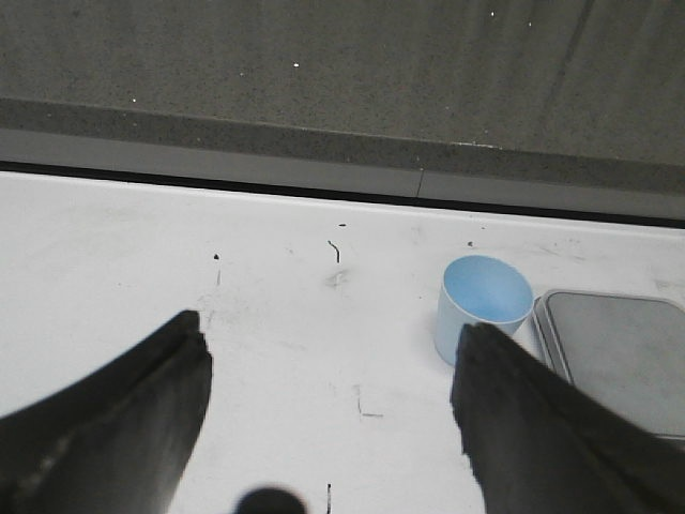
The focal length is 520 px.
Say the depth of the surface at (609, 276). 57.7 cm
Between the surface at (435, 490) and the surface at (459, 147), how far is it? 34.6 cm
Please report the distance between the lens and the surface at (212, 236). 56.9 cm
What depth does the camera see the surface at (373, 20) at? 82.3 cm
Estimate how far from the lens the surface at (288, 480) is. 38.6 cm
